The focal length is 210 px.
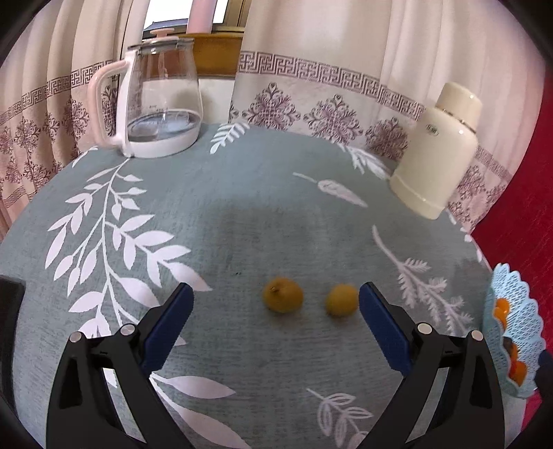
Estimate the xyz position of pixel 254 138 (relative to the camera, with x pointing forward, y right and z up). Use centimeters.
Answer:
(36.7, -3.6, 16.2)

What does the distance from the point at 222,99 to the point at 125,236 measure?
41.6 centimetres

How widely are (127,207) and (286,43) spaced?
0.436 meters

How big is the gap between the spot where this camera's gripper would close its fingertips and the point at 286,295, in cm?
2.0

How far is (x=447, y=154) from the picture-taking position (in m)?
0.241

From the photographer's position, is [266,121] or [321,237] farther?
[266,121]

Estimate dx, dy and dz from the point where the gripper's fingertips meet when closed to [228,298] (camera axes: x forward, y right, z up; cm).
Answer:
(2.1, -3.4, -1.9)

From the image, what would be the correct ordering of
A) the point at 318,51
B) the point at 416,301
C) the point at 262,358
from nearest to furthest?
the point at 262,358, the point at 416,301, the point at 318,51

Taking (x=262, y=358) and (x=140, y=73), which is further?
(x=140, y=73)

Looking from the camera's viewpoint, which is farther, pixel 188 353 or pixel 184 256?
pixel 184 256

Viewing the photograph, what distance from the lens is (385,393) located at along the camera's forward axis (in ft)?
0.350

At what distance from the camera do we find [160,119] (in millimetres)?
276

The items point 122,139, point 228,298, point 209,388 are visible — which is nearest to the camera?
point 209,388

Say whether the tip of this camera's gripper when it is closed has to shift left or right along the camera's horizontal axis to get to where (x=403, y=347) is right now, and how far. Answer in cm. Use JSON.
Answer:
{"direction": "right", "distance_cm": 4.8}

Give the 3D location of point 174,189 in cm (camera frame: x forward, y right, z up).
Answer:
(22.7, -11.8, 4.3)

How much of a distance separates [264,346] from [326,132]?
1.603ft

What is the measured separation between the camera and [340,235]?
0.224 meters

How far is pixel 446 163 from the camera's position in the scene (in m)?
0.249

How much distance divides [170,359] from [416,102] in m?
0.666

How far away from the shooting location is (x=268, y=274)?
0.175 metres

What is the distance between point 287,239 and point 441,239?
26.8cm

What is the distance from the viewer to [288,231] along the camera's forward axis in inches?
8.36

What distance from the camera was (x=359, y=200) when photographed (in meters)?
0.282

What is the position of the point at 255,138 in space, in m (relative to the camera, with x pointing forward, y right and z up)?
(0.367, -0.036, 0.162)

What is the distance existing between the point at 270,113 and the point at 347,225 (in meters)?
0.349

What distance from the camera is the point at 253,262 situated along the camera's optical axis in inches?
7.08

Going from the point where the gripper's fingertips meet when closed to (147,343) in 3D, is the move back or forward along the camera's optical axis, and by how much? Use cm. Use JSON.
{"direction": "back", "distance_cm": 7.1}
